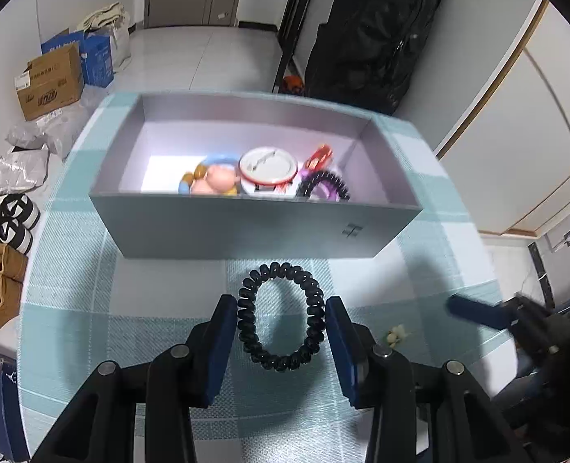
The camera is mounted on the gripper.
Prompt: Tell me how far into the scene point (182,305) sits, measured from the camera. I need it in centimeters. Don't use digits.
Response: fourteen centimetres

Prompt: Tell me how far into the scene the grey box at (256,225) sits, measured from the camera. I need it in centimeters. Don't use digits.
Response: thirteen centimetres

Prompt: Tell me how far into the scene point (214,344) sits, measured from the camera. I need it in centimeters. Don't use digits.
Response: eight centimetres

